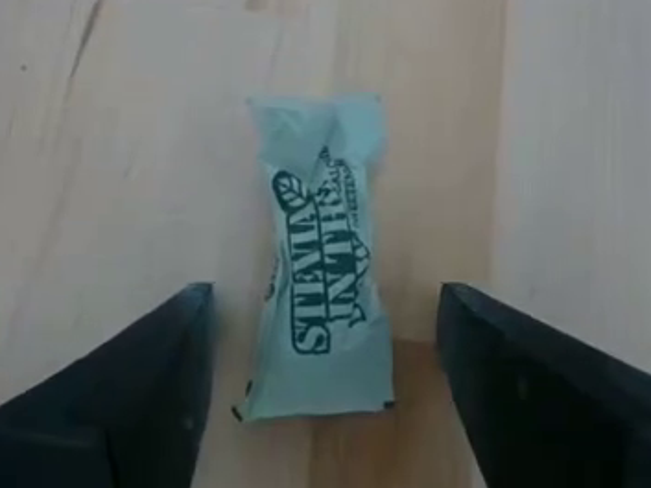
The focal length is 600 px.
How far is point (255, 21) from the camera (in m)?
0.116
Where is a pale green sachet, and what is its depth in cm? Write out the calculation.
Location: (325, 350)
Edges: (307, 101), (314, 414)
Size in the image = sqrt((314 - 307)^2 + (414 - 101)^2) = 313 px
Actual size: about 5.2 cm
Distance from the camera = focal length * actual size / size in the image = 600 * 5.2 / 313 = 10.0 cm
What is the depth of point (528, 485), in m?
0.077
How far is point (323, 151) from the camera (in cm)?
10.1
